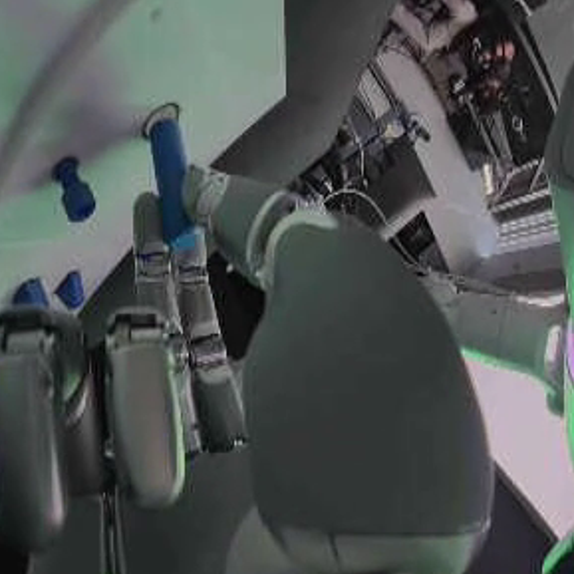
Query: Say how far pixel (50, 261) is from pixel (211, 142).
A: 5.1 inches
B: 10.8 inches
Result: A: 5.1 inches
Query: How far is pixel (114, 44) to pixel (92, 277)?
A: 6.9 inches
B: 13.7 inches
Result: A: 6.9 inches
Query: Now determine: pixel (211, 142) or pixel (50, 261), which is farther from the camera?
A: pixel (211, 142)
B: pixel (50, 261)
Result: A: pixel (211, 142)
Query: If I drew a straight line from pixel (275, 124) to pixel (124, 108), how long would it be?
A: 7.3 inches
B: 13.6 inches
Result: A: 7.3 inches
